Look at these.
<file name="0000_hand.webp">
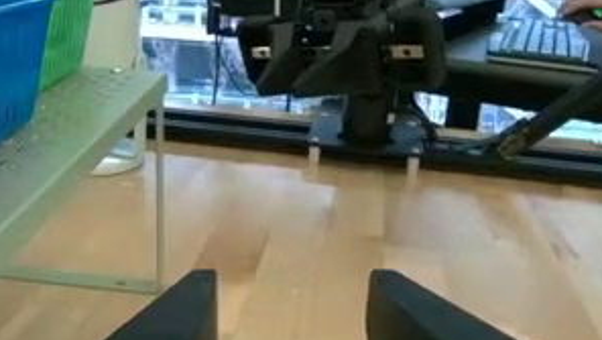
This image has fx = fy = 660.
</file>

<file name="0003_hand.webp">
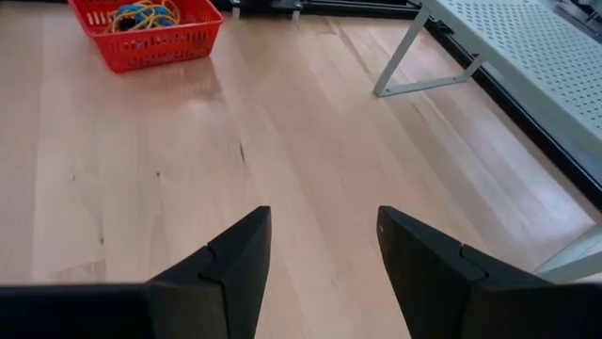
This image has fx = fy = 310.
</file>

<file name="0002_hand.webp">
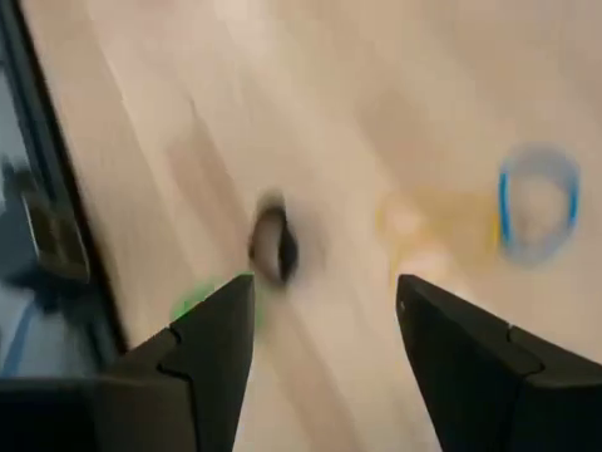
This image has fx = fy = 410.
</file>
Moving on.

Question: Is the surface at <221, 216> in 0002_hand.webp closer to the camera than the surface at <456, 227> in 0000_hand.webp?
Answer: Yes.

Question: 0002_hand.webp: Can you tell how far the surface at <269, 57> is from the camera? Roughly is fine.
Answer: 308 mm.

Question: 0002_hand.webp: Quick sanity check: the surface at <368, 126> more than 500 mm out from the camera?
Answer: No.

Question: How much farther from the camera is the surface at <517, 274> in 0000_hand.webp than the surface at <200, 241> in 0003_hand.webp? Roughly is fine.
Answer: 245 mm.

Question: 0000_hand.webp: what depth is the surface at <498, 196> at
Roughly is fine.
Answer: 665 mm.

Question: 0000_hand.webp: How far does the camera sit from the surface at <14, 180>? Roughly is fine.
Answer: 220 mm.

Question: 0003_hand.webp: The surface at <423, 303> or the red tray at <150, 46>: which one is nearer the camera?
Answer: The surface at <423, 303>.

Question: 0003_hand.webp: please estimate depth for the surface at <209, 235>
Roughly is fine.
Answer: 278 mm.

